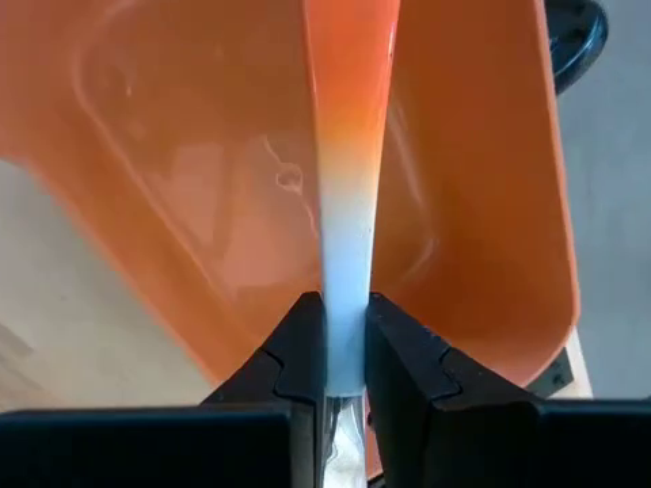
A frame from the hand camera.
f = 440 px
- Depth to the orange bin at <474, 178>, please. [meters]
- It's roughly 0.194 meters from the lens.
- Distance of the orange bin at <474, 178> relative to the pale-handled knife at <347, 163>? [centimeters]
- Just about 12.1 centimeters.
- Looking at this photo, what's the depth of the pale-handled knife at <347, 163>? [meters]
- The depth is 0.090 meters.
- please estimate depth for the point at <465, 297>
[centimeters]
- The point at <465, 297> sits about 21.8 centimeters away.
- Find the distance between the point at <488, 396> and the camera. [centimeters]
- Depth: 6.1 centimeters.
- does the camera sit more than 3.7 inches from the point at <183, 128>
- yes
